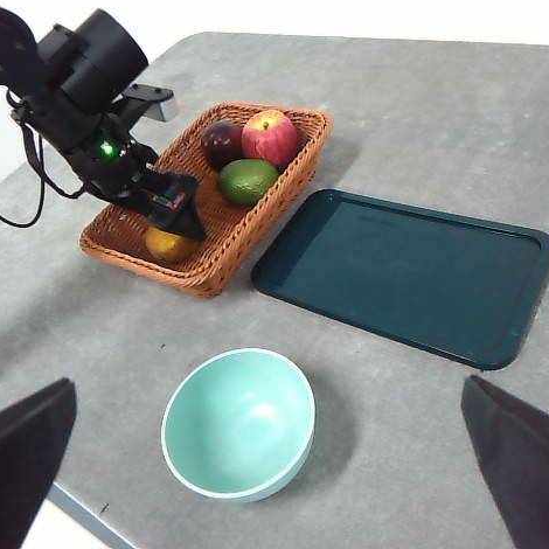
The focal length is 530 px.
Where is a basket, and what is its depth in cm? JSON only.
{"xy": [226, 251], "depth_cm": 51.8}
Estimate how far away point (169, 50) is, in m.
1.04
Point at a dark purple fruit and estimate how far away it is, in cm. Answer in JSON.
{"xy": [222, 141], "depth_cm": 64.2}
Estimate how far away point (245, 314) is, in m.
0.54
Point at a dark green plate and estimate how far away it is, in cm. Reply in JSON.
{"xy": [405, 275], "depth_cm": 51.5}
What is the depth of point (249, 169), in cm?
59.7
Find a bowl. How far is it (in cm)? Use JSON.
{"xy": [238, 424], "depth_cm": 44.6}
